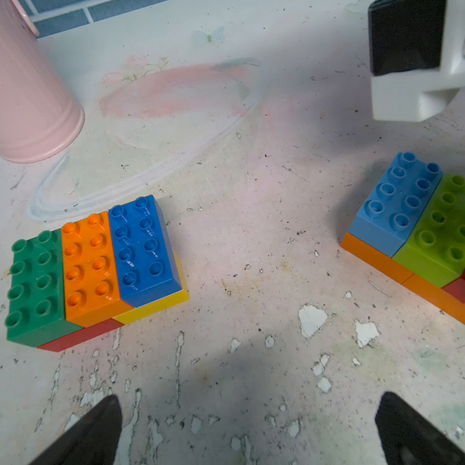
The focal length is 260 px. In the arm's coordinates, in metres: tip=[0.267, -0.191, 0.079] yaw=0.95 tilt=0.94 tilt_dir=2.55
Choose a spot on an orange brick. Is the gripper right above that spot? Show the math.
Orange brick: pixel (96, 304)
Going straight down, the gripper lands at: (253, 394)
Gap right in the image ≈ -0.090 m
Gap up in the image ≈ 0.044 m
Image right, in the arm's axes = (cos(yaw), sin(yaw)) = (cos(0.95), sin(0.95)) = (0.582, 0.813)
Image up, in the arm's axes = (-sin(yaw), cos(yaw)) = (-0.813, 0.582)
Move = gap right × image right + gap up × image up = -0.090 × (0.582, 0.813) + 0.044 × (-0.813, 0.582) = (-0.088, -0.048) m
New position = tip + move = (0.267, -0.191) + (-0.088, -0.048) = (0.179, -0.239) m
Length of the move = √((-0.088)² + (-0.048)²) = 0.100 m
Lined up (within 0.02 m)? 0.100 ≥ 0.02, so no
